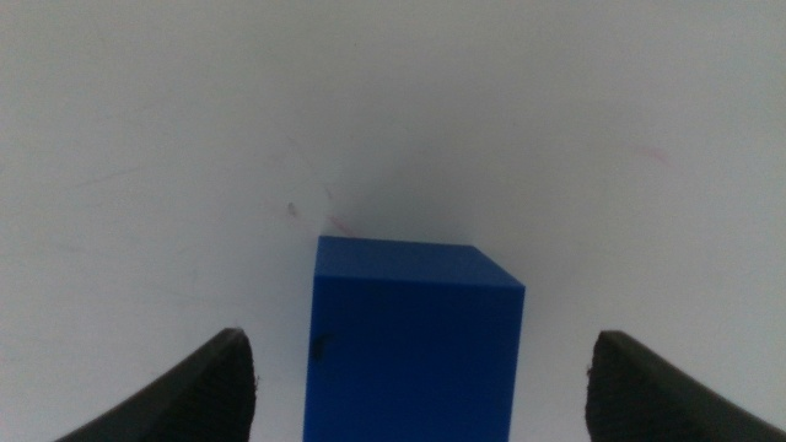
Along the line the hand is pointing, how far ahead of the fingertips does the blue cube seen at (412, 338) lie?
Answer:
0.9 centimeters
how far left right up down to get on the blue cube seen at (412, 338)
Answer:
left by 0.1 centimeters; up by 0.3 centimeters
